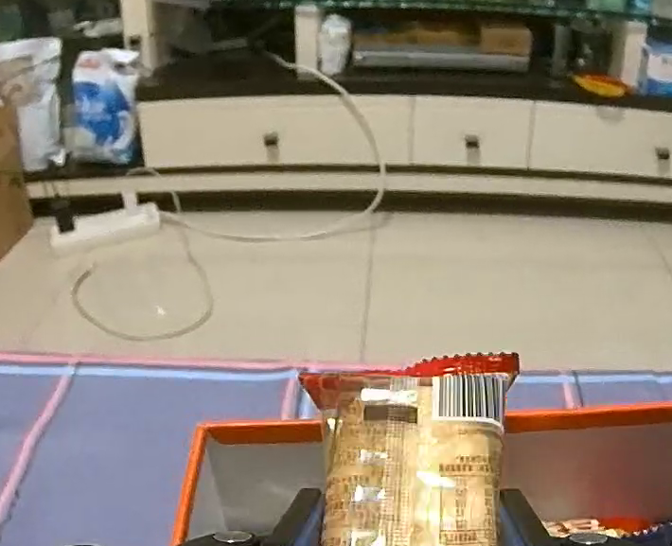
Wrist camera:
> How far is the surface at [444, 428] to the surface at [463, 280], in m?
1.145 meters
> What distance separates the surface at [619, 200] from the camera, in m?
1.432 meters
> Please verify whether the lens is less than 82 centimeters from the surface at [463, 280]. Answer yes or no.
no
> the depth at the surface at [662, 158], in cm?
135.7 centimeters
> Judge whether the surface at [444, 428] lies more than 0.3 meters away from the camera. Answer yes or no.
no
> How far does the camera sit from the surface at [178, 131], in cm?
144.2 centimeters
